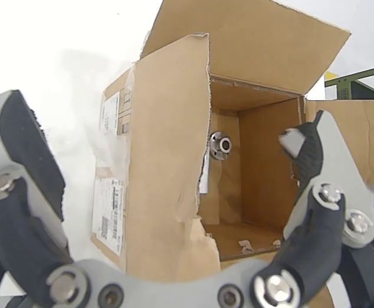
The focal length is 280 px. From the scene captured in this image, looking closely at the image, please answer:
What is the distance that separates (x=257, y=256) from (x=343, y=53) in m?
2.034

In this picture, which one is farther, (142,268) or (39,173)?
(142,268)

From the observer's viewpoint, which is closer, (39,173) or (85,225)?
(39,173)

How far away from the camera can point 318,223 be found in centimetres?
8.3

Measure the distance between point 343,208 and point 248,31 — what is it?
0.989 feet

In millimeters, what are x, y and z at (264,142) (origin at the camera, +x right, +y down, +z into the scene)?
(146, -22, 545)

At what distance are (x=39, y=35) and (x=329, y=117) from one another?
0.443m

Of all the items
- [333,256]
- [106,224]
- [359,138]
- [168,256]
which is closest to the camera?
[333,256]

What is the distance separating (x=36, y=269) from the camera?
68 millimetres

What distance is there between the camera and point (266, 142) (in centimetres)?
54.0

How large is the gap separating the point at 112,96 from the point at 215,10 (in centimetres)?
19.0

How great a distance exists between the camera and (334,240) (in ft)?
0.262

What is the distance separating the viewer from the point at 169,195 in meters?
0.255

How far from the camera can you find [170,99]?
25.9cm

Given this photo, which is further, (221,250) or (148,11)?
(148,11)

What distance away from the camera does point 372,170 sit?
0.466m

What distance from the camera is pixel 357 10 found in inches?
82.70

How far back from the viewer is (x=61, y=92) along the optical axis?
0.423 m

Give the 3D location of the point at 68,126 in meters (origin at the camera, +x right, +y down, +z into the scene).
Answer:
(-0.185, -0.042, 0.430)

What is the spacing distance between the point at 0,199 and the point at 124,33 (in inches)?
18.46

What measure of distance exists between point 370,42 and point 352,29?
24.7cm

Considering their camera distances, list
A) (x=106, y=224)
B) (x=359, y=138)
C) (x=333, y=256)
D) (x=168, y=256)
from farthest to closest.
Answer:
(x=359, y=138)
(x=106, y=224)
(x=168, y=256)
(x=333, y=256)

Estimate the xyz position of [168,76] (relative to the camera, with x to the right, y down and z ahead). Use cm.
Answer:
(-1.8, -7.4, 26.2)
